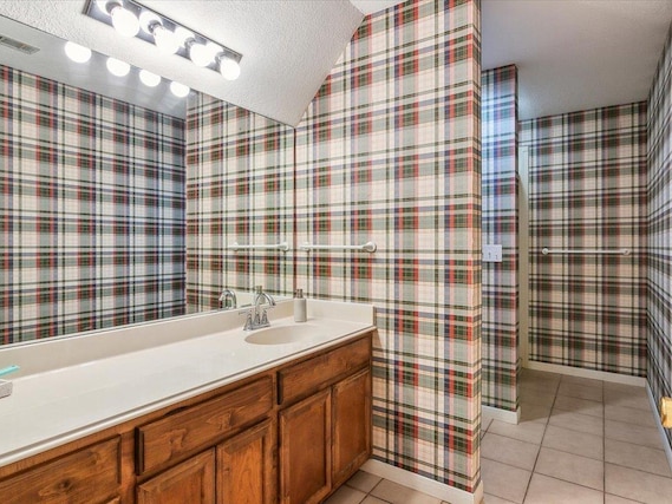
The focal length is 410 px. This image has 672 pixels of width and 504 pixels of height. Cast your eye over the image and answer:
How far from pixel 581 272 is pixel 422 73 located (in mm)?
2634

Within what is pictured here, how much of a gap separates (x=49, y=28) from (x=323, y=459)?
194 cm

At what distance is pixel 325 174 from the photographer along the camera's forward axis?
225 centimetres

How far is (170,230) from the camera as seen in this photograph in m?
1.77

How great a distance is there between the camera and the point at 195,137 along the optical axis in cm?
188

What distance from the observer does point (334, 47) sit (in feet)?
7.11

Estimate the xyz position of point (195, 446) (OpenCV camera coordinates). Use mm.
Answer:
(-410, 571, 1210)

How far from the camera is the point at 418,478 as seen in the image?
195 cm

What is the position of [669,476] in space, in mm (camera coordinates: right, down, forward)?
(1700, 1145, 2010)

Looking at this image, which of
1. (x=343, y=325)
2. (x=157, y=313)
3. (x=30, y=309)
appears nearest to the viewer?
(x=30, y=309)

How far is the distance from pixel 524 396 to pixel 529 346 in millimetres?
816

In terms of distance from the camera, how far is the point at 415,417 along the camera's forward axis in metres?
1.96

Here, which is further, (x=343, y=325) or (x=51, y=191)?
(x=343, y=325)

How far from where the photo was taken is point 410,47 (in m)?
1.97

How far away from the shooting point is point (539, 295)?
378 centimetres

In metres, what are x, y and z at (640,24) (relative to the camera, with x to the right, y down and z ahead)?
(1.67, -1.25, 2.16)

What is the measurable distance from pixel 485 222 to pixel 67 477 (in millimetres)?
2573

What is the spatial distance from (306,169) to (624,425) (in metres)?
2.61

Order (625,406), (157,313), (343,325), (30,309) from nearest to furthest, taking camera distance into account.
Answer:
(30,309) < (157,313) < (343,325) < (625,406)

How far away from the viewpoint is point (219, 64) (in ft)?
6.43

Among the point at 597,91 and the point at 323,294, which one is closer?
the point at 323,294

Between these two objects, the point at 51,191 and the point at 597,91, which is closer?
the point at 51,191

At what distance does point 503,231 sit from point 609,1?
1.35m
